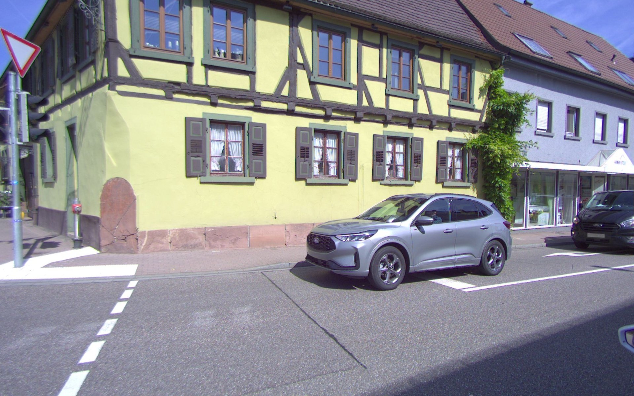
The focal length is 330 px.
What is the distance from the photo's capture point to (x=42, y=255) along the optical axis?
285 inches

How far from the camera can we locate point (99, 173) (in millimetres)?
7605

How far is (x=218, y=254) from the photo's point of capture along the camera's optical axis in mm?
7847

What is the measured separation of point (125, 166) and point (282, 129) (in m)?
3.92

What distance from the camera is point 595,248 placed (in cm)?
1048

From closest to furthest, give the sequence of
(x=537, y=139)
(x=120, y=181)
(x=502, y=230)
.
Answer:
(x=502, y=230) < (x=120, y=181) < (x=537, y=139)

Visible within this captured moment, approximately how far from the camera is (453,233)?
612 cm

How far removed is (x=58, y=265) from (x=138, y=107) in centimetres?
357

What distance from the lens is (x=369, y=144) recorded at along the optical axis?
33.5 ft

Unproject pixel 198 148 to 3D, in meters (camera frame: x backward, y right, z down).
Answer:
(-8.03, -2.99, -1.24)

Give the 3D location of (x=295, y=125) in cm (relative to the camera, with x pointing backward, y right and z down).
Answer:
(-912, -68, -201)

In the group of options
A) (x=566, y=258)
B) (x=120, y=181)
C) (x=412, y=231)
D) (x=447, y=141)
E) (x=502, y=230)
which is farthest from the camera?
(x=447, y=141)

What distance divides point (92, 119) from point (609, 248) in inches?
605

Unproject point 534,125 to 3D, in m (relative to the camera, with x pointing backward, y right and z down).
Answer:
(-14.10, 9.33, -3.11)

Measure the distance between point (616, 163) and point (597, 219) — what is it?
741 centimetres

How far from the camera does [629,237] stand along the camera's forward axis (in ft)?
31.4

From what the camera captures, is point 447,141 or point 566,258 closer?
point 566,258

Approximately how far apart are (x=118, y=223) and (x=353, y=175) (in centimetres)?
629

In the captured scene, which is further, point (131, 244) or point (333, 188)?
point (333, 188)

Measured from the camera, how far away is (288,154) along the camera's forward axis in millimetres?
9046

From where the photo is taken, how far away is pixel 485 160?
12.1 metres

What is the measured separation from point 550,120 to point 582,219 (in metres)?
5.61
